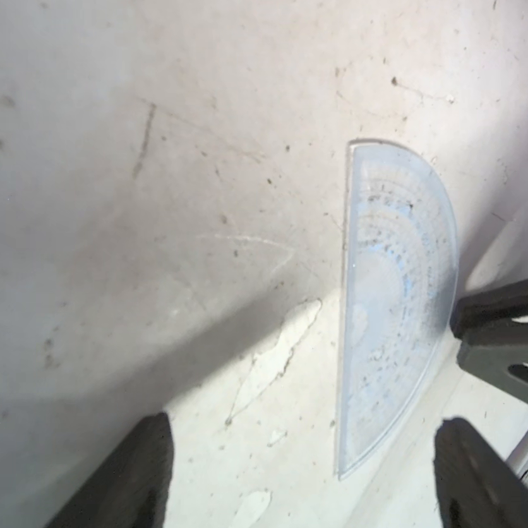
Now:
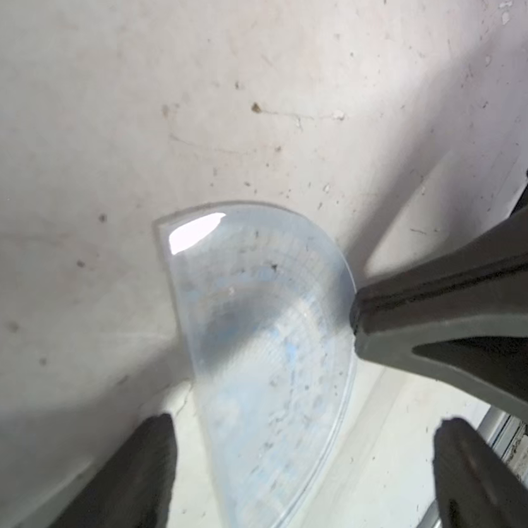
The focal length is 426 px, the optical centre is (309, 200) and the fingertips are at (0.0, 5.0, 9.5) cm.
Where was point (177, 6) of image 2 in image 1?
out of view
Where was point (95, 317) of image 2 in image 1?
[271, 227]
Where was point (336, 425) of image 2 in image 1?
[422, 377]
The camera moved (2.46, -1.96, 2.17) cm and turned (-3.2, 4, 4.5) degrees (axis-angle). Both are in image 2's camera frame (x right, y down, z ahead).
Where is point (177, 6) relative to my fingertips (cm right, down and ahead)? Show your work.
Same point in image 1: out of view, so can't triangulate
Depth ≈ 7.9 cm
Right of the camera ≈ -2.4 cm
Down from the camera ≈ -3.4 cm
From the fingertips = (right, down, depth) - fingertips = (-2.4, -3.4, 7.9) - (0.0, 5.0, 9.5) = (-2.4, -8.4, -1.6) cm
Between the fingers? no
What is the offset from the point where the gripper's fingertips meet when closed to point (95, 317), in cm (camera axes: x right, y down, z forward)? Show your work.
Same point in image 1: (271, 227)
Lens distortion: small
Without the rotation = (271, 227) rotated by (3.2, -4, -4.5) degrees = (242, 207)
Disparity in x = 242 - 95 = 147 px
Pixels from centre = 242 - 309 = -67 px
Depth = (focal length * move right - pixels from centre * move ahead) / disparity = (426 * 2.46 - (-67) * 2.17) / 147 = (1047.96 - (-145.39)) / 147 = 1193.35 / 147 = 8.1 cm
Right of the camera = (x - centre x) * depth / focal length = (95 - 309) * 8.1 / 426 = -4.1 cm
Down from the camera = (y - centre y) * depth / focal length = (317 - 200) * 8.1 / 426 = 2.2 cm
From the fingertips = (right, down, depth) - fingertips = (-4.1, 2.2, 8.1) - (0.0, 5.0, 9.5) = (-4.1, -2.8, -1.4) cm
Between the fingers? no
